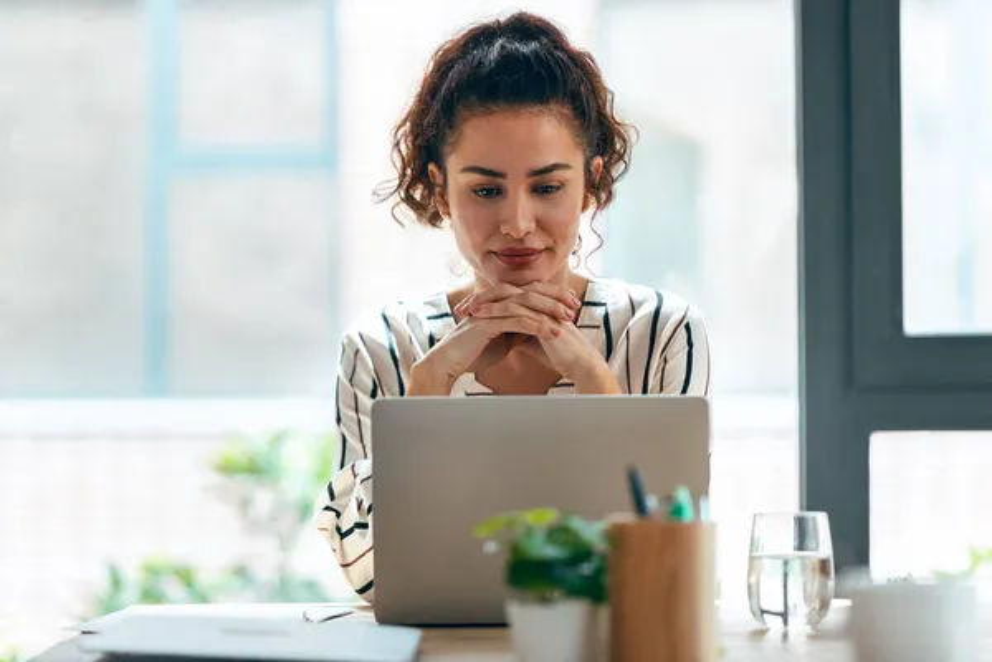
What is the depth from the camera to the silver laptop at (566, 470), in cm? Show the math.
Opposite edges: (373, 491), (708, 491)
Actual span parallel to the image plane ~ 28.0 cm
Span in the image = 708 - 373 = 335 px
Focal length ~ 2430 px
Depth = focal length * actual span / span in the image = 2430 * 28.0 / 335 = 203.1 cm
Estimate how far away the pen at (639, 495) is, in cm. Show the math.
Opposite edges: (631, 465), (644, 518)
Actual span parallel to the image plane ~ 4.1 cm
Span in the image = sqrt((644 - 631)**2 + (518 - 465)**2) = 55 px
Depth = focal length * actual span / span in the image = 2430 * 4.1 / 55 = 181.1 cm
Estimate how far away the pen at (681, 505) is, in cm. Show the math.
Opposite edges: (681, 485), (681, 521)
Actual span parallel to the image plane ~ 2.8 cm
Span in the image = 521 - 485 = 36 px
Depth = focal length * actual span / span in the image = 2430 * 2.8 / 36 = 189.0 cm
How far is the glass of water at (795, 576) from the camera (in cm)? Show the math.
Opposite edges: (785, 512), (785, 628)
Actual span parallel to the image plane ~ 9.8 cm
Span in the image = 628 - 512 = 116 px
Depth = focal length * actual span / span in the image = 2430 * 9.8 / 116 = 205.3 cm
